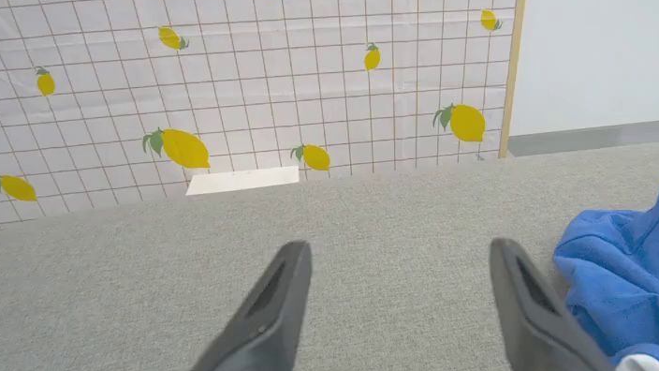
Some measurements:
Estimate the distance from the camera to the lemon-patterned grid panel at (x=206, y=43).
86.4 centimeters.
Estimate the distance from the camera to the point at (x=331, y=143).
97.5 centimeters.
Estimate the distance from the camera to the point at (x=14, y=2).
80.9 centimeters.
Estimate the distance from the camera to the point at (x=629, y=227).
27.7 centimeters.
Estimate the distance from the camera to the point at (x=49, y=87).
87.8 centimeters.
Estimate the distance from the camera to the point at (x=313, y=225).
38.8 centimeters.
I'm wondering how far the point at (x=331, y=143) is from the lemon-patterned grid panel at (x=206, y=43).
29.9 centimeters.
